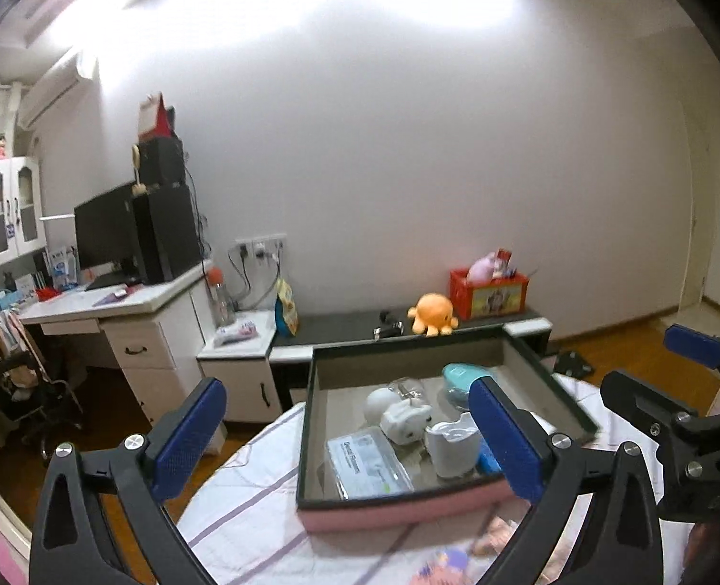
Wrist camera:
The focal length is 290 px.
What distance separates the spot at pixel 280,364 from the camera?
The spot at pixel 280,364 has a depth from the camera of 104.2 centimetres.

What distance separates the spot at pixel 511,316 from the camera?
The spot at pixel 511,316 has a depth from the camera of 117.7 centimetres.

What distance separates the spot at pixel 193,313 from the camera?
The spot at pixel 193,313 has a depth from the camera of 103.3 centimetres.

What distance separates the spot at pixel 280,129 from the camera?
The spot at pixel 280,129 has a depth from the camera of 109.9 centimetres.

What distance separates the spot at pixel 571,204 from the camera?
The spot at pixel 571,204 has a depth from the camera of 127.8 centimetres.

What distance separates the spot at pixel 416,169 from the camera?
The spot at pixel 416,169 has a depth from the camera of 119.6 centimetres.

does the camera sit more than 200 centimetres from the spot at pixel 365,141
No

